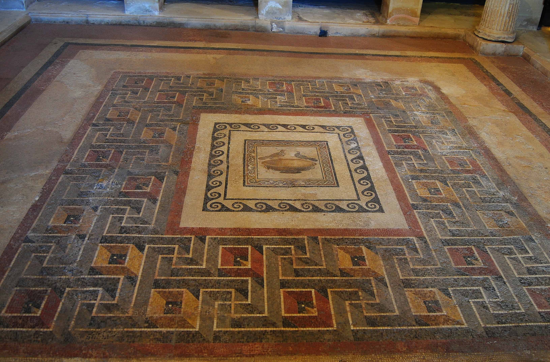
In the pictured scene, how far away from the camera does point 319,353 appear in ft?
7.92

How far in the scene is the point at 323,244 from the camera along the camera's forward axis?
10.0ft

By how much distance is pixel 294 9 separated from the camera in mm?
7187

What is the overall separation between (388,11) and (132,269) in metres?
5.33

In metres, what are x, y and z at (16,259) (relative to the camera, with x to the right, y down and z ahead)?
(-1.45, 0.44, 2.85)

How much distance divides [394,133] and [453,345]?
2.22m

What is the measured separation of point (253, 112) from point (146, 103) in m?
0.99

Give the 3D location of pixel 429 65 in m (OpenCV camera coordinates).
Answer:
(1.81, -1.36, 5.80)

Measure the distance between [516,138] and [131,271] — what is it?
11.1ft

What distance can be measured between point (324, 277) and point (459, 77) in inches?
142

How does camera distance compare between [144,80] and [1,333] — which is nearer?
[1,333]

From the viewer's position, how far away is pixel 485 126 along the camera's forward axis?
14.8ft

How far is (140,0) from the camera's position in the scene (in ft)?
21.4

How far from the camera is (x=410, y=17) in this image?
6731mm

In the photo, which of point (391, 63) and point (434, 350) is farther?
point (391, 63)

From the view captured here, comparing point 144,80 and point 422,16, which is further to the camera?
point 422,16

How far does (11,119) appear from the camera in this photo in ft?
13.8

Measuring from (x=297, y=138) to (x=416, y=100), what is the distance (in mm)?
1495

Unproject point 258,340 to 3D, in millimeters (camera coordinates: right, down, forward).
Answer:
(-82, 782, 2463)

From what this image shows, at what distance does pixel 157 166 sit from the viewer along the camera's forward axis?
374 cm

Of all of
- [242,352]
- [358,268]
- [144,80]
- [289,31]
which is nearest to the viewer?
[242,352]

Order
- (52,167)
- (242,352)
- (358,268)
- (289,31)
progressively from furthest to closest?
(289,31) > (52,167) > (358,268) > (242,352)

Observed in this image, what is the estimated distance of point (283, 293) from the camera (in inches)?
107
